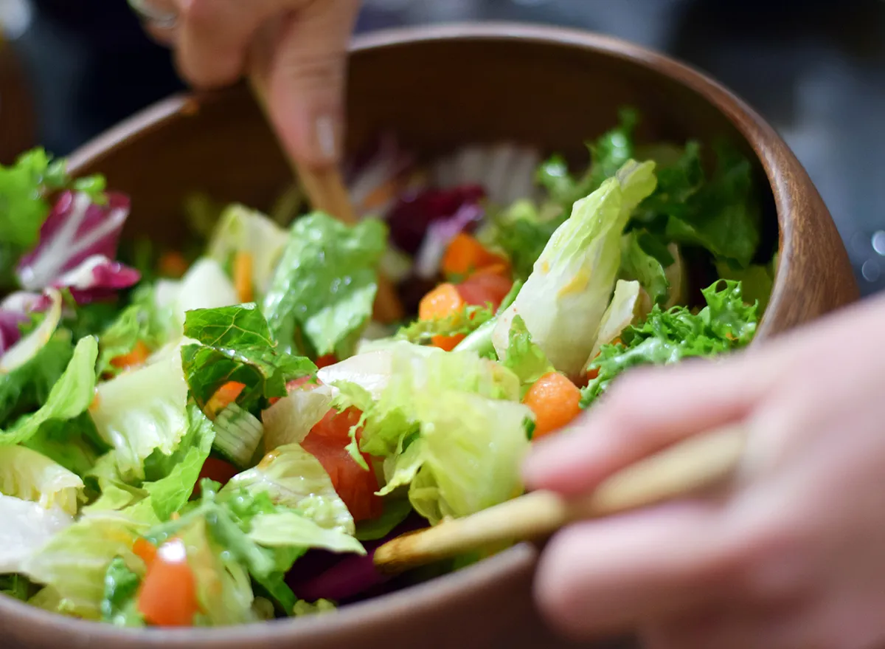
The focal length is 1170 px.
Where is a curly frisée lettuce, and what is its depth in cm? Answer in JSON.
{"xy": [677, 337], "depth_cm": 40.8}
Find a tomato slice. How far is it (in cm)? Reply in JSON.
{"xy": [344, 464], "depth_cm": 42.3}
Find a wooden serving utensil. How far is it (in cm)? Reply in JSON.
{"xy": [559, 512], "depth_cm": 32.1}
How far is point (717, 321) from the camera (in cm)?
40.3
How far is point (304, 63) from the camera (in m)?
0.533
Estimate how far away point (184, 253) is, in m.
0.614
